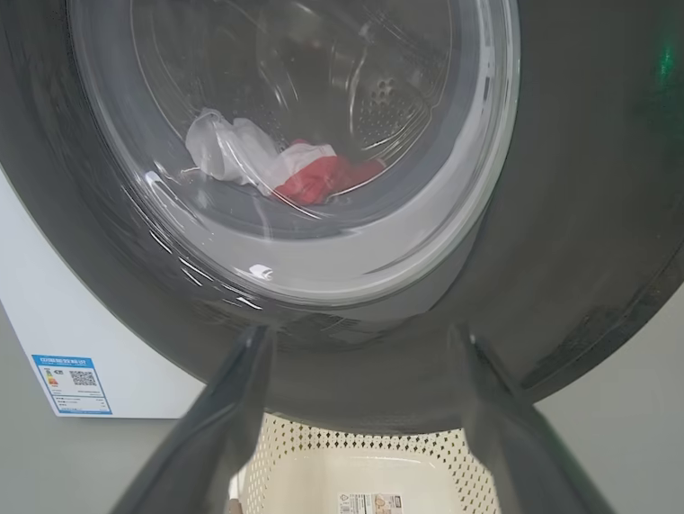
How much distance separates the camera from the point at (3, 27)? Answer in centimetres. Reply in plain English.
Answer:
Seen from the camera, the point at (3, 27) lies at a depth of 31.0 cm.
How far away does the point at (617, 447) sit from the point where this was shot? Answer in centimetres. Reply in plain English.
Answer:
The photo places the point at (617, 447) at a depth of 63.3 cm.
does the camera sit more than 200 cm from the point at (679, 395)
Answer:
Nope.
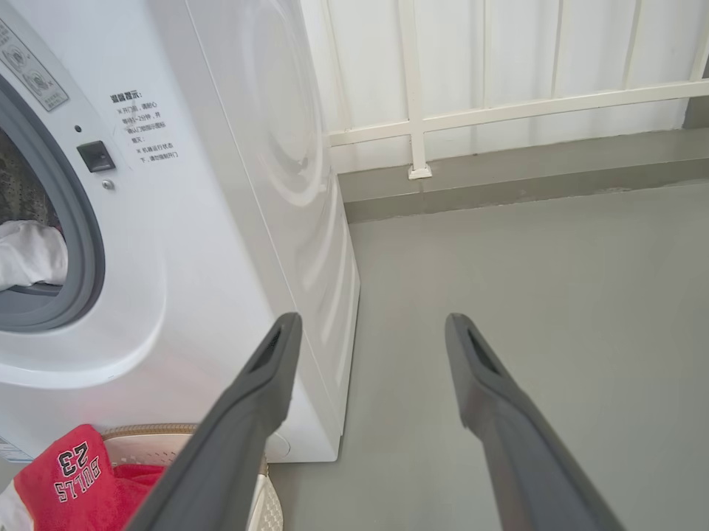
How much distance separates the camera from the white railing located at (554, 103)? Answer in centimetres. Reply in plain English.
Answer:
Seen from the camera, the white railing located at (554, 103) lies at a depth of 109.0 cm.
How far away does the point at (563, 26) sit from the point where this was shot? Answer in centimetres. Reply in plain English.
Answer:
The photo places the point at (563, 26) at a depth of 101.0 cm.
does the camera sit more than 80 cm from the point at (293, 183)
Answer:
Nope.
